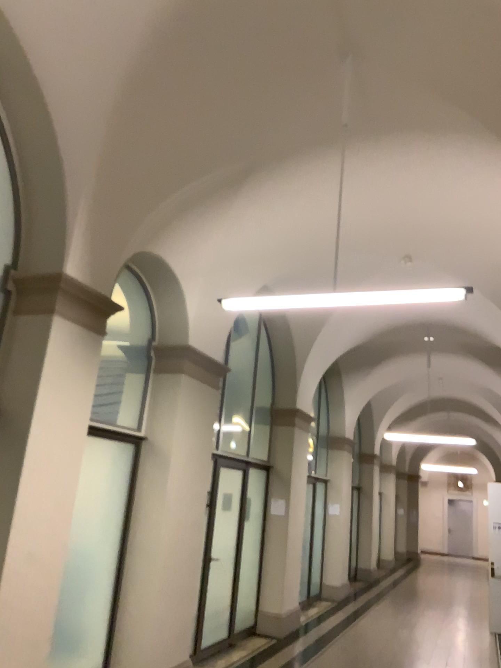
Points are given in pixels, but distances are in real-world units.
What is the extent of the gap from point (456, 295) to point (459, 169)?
6.02ft

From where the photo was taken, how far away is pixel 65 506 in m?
3.56

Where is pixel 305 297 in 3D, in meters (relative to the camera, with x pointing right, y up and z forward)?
(0.35, 0.18, 3.51)

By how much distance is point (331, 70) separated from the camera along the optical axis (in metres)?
3.96

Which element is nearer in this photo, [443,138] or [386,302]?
[386,302]

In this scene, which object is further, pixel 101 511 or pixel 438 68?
pixel 101 511

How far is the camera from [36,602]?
338cm

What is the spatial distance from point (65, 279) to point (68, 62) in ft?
4.39

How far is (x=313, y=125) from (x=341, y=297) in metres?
1.80

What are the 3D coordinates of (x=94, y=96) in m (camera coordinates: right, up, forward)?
(-0.99, 1.46, 3.56)

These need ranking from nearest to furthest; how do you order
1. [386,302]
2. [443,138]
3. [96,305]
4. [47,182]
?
[386,302]
[47,182]
[96,305]
[443,138]

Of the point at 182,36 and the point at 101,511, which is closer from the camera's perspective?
the point at 182,36

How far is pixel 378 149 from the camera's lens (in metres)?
4.77

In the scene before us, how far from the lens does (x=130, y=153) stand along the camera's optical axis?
393 centimetres

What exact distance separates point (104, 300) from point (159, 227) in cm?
95

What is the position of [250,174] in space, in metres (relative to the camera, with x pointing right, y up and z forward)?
(0.01, 1.31, 4.84)

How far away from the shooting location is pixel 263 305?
369 centimetres

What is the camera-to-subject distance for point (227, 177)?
15.6 feet

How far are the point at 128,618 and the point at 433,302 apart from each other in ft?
11.8

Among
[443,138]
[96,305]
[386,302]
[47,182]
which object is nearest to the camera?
[386,302]

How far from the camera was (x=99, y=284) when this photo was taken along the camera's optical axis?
3.96m

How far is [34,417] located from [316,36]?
120 inches

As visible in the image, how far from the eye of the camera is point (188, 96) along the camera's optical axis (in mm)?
3877
